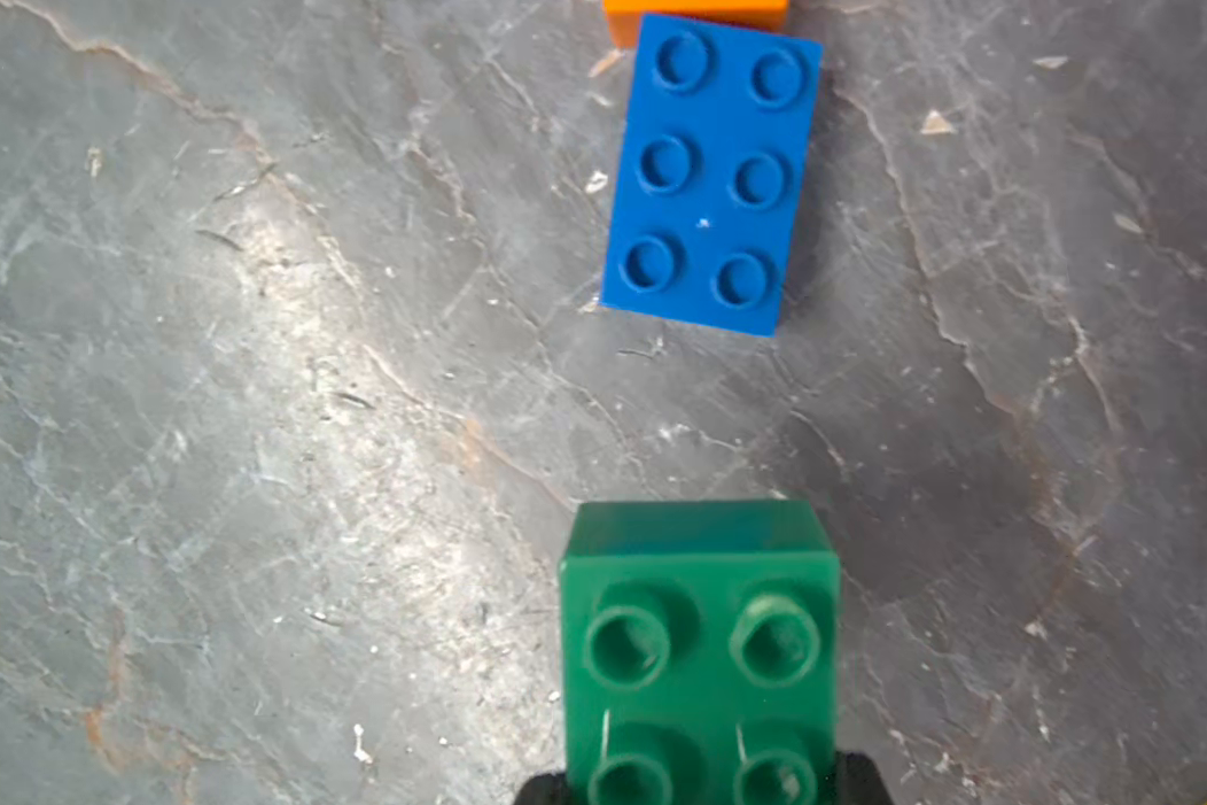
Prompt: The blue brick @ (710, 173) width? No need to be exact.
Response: 3 centimetres

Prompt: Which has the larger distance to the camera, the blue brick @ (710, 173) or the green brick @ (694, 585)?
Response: The blue brick, it's more distant.

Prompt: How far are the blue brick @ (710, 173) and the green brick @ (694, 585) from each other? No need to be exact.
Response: My estimate is 7 centimetres.

